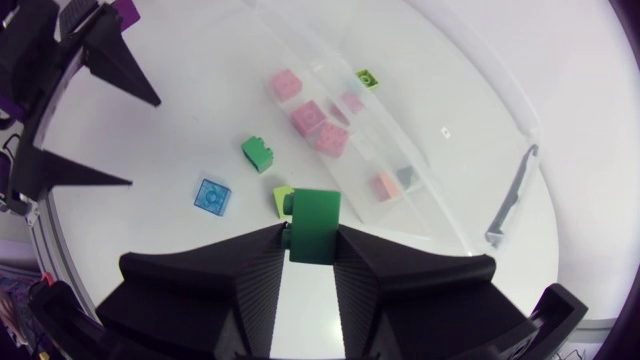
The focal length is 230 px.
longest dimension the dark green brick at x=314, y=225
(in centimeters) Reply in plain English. In the real world, the longest dimension of the dark green brick at x=314, y=225 is about 3.1 centimeters.
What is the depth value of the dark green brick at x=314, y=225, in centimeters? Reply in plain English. The dark green brick at x=314, y=225 is at a depth of 9.3 centimeters.
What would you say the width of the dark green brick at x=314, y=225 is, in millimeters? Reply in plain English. The true width of the dark green brick at x=314, y=225 is 20 millimeters.
